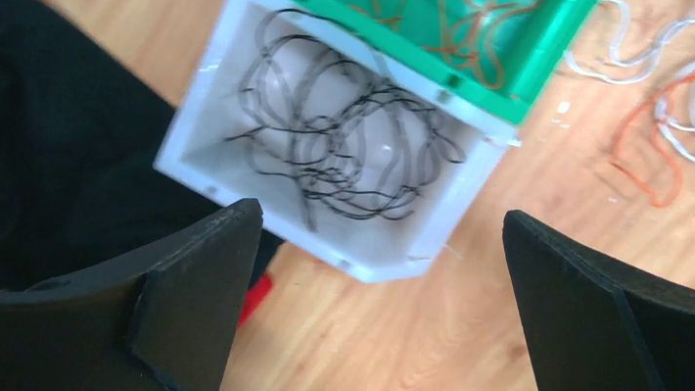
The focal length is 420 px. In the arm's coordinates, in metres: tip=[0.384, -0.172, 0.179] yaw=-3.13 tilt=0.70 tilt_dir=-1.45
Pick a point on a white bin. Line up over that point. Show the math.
White bin: pixel (382, 249)
Where the gripper would land: (404, 146)
Error right in the image ≈ -0.011 m
Error up in the image ≈ -0.061 m
Image right, in the arm's axes = (cos(yaw), sin(yaw)) = (cos(-3.13), sin(-3.13)) = (-1.000, -0.012)
Image up, in the arm's axes = (-sin(yaw), cos(yaw)) = (0.012, -1.000)
Move = error right · image right + error up · image up = -0.011 · (-1.000, -0.012) + (-0.061) · (0.012, -1.000) = (0.010, 0.061) m
Target = tip + move = (0.384, -0.172) + (0.010, 0.061) = (0.394, -0.111) m
Distance to move = √(0.010² + 0.061²) = 0.062 m
Already lined up (within 0.02 m)? 0.062 ≥ 0.02, so no
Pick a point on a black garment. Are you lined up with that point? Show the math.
Black garment: pixel (68, 200)
Where the gripper would land: (404, 146)
Error right in the image ≈ -0.239 m
Error up in the image ≈ -0.041 m
Image right, in the arm's axes = (cos(yaw), sin(yaw)) = (cos(-3.13), sin(-3.13)) = (-1.000, -0.012)
Image up, in the arm's axes = (-sin(yaw), cos(yaw)) = (0.012, -1.000)
Move = error right · image right + error up · image up = -0.239 · (-1.000, -0.012) + (-0.041) · (0.012, -1.000) = (0.239, 0.044) m
Target = tip + move = (0.384, -0.172) + (0.239, 0.044) = (0.623, -0.128) m
Distance to move = √(0.239² + 0.044²) = 0.243 m
Lined up (within 0.02 m)? 0.243 ≥ 0.02, so no
